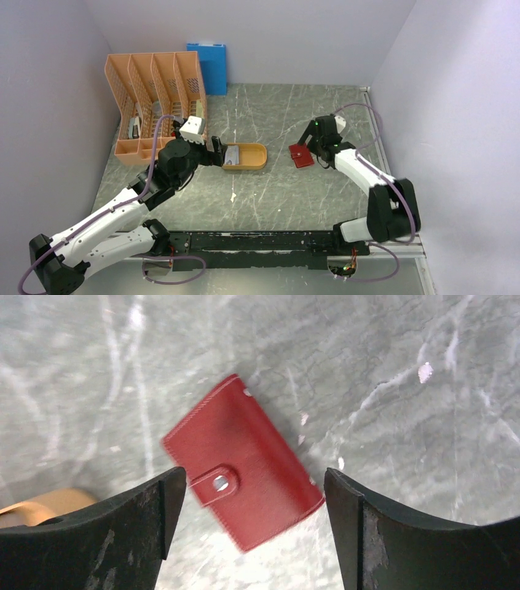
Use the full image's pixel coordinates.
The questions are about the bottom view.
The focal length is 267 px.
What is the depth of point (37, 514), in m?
0.207
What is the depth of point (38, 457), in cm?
25.6
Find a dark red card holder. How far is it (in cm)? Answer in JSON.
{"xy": [245, 480], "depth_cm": 18.1}
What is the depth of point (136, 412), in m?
0.218
